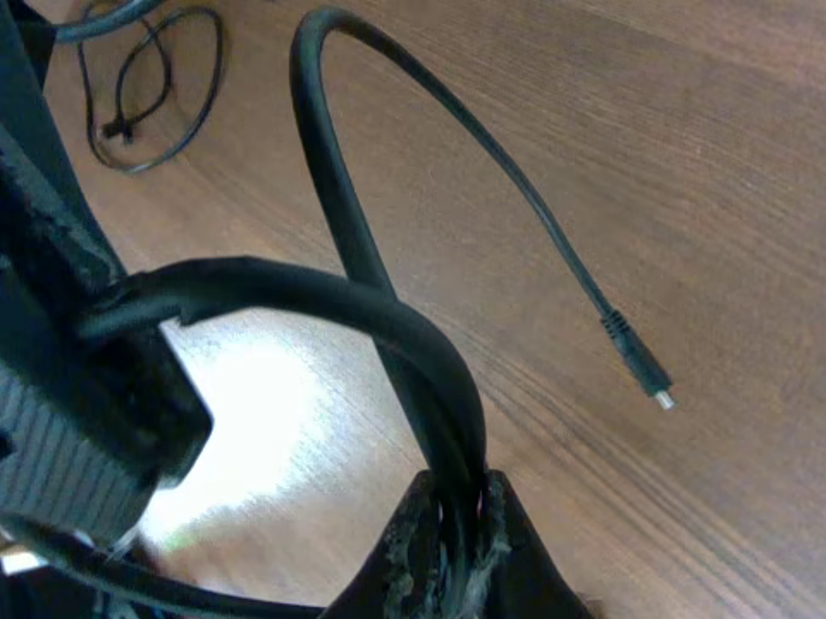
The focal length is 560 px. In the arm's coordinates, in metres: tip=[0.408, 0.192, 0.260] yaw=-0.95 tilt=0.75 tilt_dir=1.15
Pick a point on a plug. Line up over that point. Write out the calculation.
Plug: at (639, 358)
Going straight down, the gripper lands at: (650, 447)
Error right in the image ≈ -0.004 m
Error up in the image ≈ 0.053 m
Image right, in the arm's axes = (cos(yaw), sin(yaw)) = (cos(-0.95), sin(-0.95)) = (0.582, -0.813)
Image up, in the arm's axes = (-sin(yaw), cos(yaw)) = (0.813, 0.582)
Move = error right × image right + error up × image up = -0.004 × (0.582, -0.813) + 0.053 × (0.813, 0.582) = (0.041, 0.034) m
Goal = tip + move = (0.408, 0.192) + (0.041, 0.034) = (0.449, 0.226) m
Distance to move = √(0.041² + 0.034²) = 0.053 m
Lined up already (within 0.02 m)? 0.053 ≥ 0.02, so no
